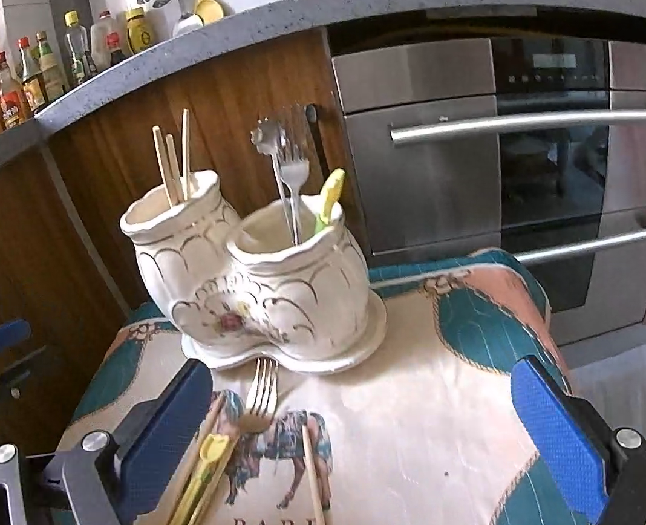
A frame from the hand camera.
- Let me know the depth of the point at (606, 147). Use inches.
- Roughly 16.4 in.
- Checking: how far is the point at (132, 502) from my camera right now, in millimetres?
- Roughly 63 mm.
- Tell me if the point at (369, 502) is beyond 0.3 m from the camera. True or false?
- False.
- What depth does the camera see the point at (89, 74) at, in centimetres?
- Roughly 67.3 cm.
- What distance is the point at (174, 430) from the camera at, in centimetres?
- Roughly 8.9 cm.
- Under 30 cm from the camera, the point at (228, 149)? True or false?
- False.
